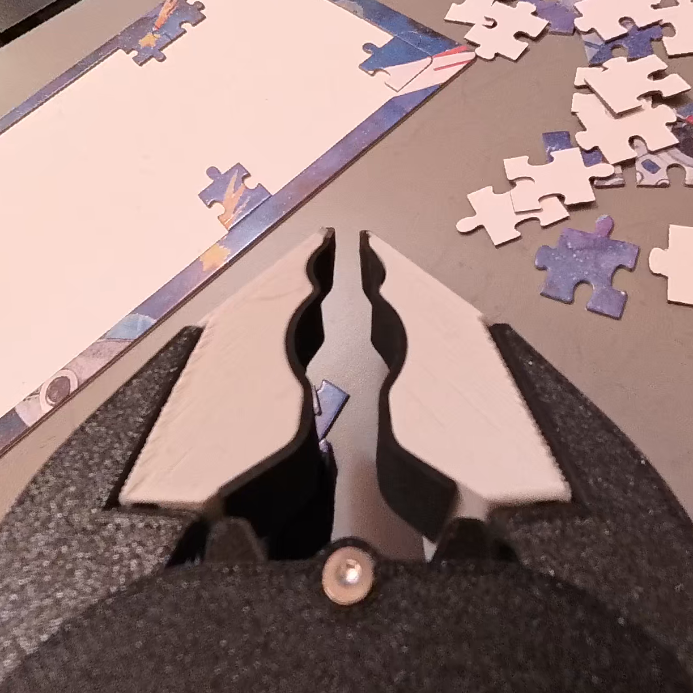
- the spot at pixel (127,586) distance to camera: 5.6 centimeters.
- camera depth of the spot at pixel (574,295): 16.4 centimeters.
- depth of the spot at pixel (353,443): 16.9 centimeters.
